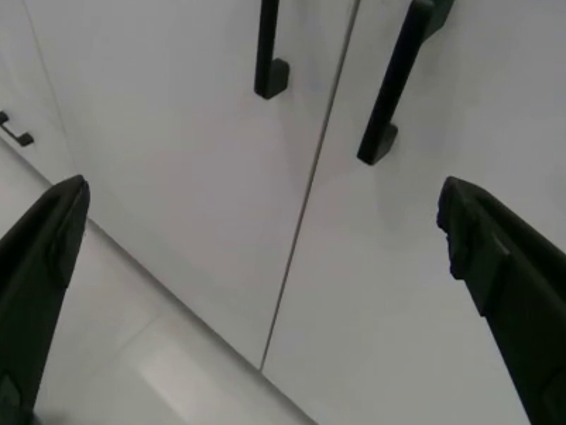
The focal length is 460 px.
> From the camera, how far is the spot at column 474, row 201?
Its depth is about 11.2 cm.
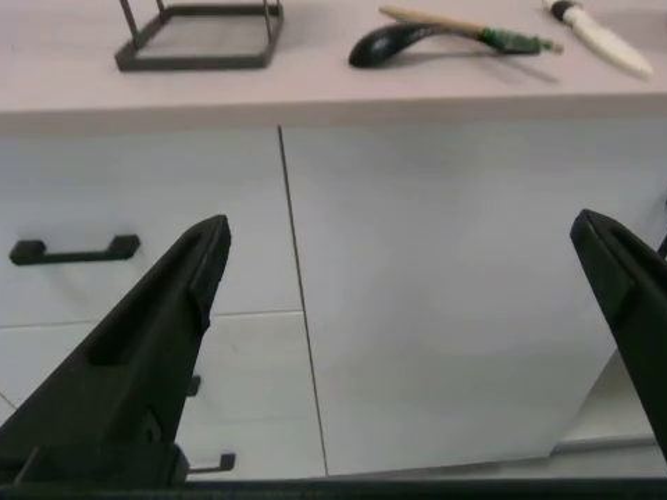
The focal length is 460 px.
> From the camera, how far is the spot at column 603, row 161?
Its depth is about 36.2 cm.
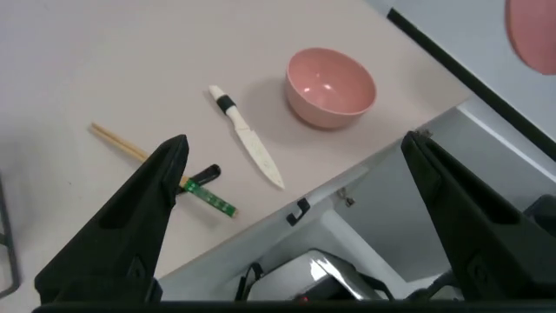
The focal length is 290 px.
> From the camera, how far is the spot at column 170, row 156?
Its depth is about 11.1 cm.
